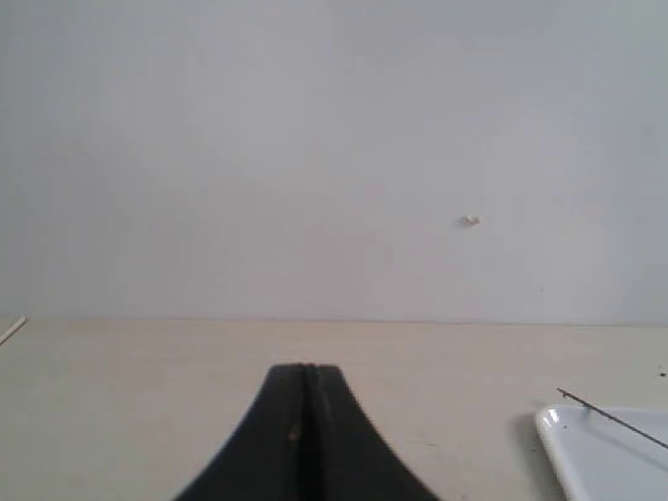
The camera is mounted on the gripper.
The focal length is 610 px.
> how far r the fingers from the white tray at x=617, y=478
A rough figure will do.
About 0.43 m.
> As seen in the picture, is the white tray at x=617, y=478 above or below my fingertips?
Below.
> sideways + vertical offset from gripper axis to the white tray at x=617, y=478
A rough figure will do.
Right by 0.23 m; down by 0.25 m.
